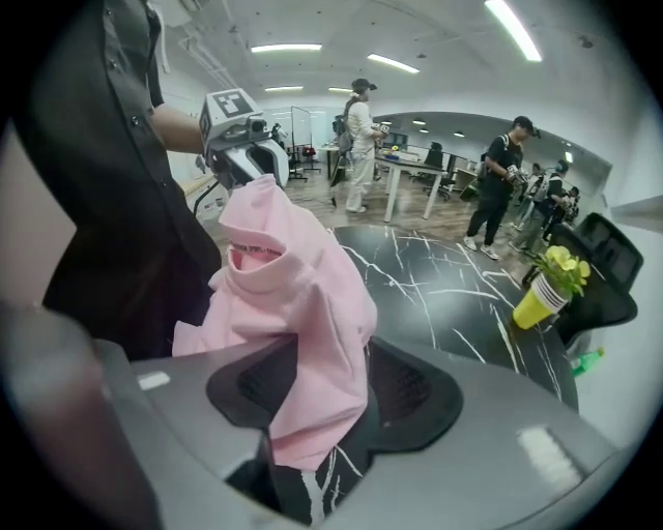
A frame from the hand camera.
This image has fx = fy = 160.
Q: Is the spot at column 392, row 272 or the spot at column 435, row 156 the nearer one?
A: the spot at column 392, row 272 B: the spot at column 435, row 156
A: A: the spot at column 392, row 272
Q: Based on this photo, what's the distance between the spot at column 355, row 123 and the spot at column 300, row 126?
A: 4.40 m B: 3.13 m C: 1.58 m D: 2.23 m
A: B: 3.13 m
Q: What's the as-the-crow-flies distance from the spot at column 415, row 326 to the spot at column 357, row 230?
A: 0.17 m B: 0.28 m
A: B: 0.28 m
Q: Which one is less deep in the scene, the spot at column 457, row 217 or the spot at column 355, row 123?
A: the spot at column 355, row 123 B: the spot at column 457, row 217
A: A: the spot at column 355, row 123
